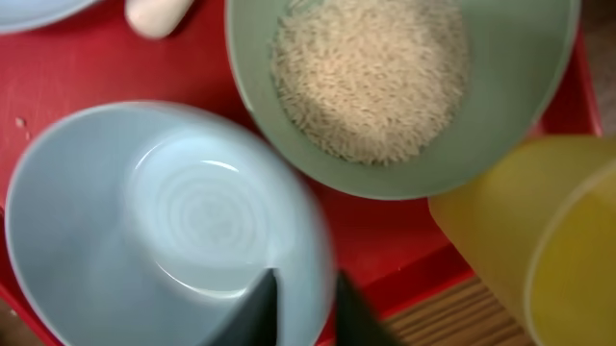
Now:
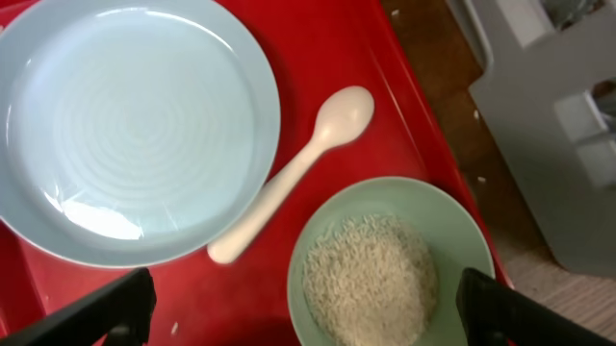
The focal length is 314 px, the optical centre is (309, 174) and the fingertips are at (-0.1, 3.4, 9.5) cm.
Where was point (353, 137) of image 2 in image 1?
out of view
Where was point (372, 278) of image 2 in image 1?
[372, 57]
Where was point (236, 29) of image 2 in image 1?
out of view
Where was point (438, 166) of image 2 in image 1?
out of view
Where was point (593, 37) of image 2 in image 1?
out of view
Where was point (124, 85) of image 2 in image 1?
out of view
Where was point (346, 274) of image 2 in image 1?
[334, 53]
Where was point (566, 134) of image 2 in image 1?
out of view
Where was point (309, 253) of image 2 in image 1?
[279, 27]
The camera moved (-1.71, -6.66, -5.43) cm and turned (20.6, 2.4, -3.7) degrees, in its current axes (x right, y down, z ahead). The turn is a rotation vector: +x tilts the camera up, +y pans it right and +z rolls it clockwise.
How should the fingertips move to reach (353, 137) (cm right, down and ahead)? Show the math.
Match in image 1: out of view, so can't triangulate
Estimated depth ≈ 22.1 cm
Right of the camera = (x − centre x) × depth / focal length = (353 − 309) × 22.1 / 314 = 3.1 cm
Down from the camera = (y − centre y) × depth / focal length = (137 − 174) × 22.1 / 314 = -2.6 cm
From the fingertips = (right, down, depth) − fingertips = (3.1, -2.6, 22.1) − (-0.1, 3.4, 9.5) = (3.2, -6.0, 12.6) cm
Between the fingers? no
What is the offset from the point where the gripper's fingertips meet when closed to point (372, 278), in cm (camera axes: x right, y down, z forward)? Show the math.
Match in image 1: (372, 57)
Lens distortion: small
Without the rotation = (372, 57) rotated by (-20.6, -2.4, 3.7) degrees = (358, 179)
Parallax in y = 179 − 278 = -99 px
Pixels from centre = 179 − 174 = 5 px
Depth = (focal length × move down − pixels from centre × move ahead) / parallax = (314 × (-6.66) − 5 × (-5.43)) / (-99) = (-2091.24 − (-27.15)) / (-99) = -2064.09 / (-99) = 20.8 cm
Right of the camera = (x − centre x) × depth / focal length = (372 − 309) × 20.8 / 314 = 4.2 cm
Down from the camera = (y − centre y) × depth / focal length = (278 − 174) × 20.8 / 314 = 6.9 cm
From the fingertips = (right, down, depth) − fingertips = (4.2, 6.9, 20.8) − (-0.1, 3.4, 9.5) = (4.3, 3.5, 11.3) cm
Between the fingers? no
